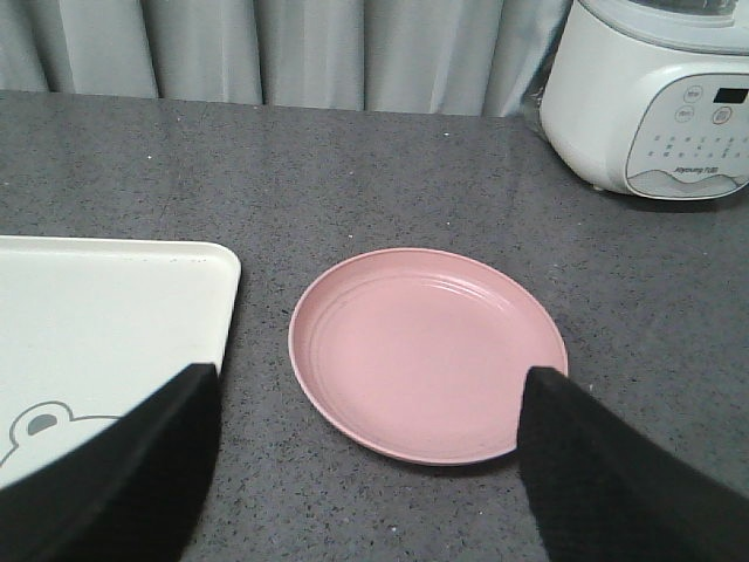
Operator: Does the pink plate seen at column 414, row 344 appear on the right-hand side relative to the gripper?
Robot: Yes
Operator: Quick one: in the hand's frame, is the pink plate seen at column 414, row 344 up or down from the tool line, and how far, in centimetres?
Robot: 14.3 centimetres down
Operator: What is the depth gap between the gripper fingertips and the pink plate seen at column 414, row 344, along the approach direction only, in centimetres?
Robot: 28.2 centimetres
